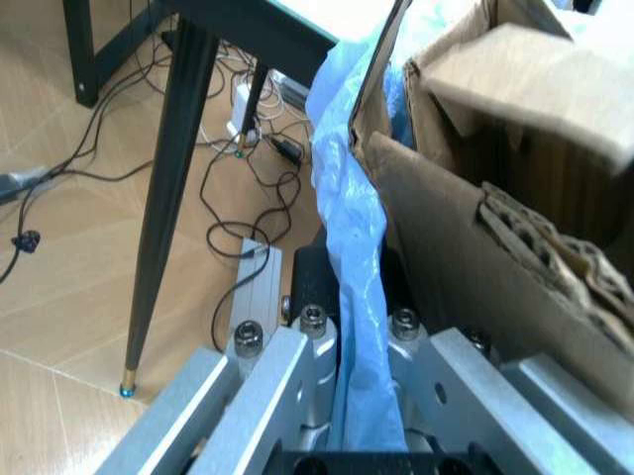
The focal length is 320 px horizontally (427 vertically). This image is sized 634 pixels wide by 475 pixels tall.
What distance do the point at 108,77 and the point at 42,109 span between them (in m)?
0.236

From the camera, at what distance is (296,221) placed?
1223 mm

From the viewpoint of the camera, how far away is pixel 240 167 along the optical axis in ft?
4.079

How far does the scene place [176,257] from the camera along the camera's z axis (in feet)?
3.139

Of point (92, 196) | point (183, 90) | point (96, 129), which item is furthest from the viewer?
point (96, 129)

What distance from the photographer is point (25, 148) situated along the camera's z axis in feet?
3.095

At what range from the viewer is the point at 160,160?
1.346ft

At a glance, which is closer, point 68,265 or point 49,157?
point 68,265

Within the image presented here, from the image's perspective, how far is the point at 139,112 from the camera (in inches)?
46.57

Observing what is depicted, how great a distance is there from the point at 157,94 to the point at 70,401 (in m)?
0.905

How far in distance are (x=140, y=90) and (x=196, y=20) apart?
116.3 centimetres

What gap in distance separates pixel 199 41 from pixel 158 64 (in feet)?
4.027

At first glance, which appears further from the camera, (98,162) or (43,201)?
(98,162)

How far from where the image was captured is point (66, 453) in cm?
65.5

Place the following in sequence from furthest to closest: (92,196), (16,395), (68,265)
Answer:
(92,196), (68,265), (16,395)

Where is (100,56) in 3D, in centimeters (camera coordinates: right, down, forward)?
(-76.9, -50.7, 114.9)

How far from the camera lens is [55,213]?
2.904 feet

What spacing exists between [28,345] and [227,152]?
0.755 metres

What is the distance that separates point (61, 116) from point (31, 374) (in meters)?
0.670

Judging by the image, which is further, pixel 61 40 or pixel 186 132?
pixel 61 40

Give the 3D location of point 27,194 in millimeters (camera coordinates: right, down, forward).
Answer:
(-786, -102, 876)

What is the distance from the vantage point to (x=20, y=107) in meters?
1.008

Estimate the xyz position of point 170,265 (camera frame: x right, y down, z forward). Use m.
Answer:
(-0.418, 0.049, 0.938)
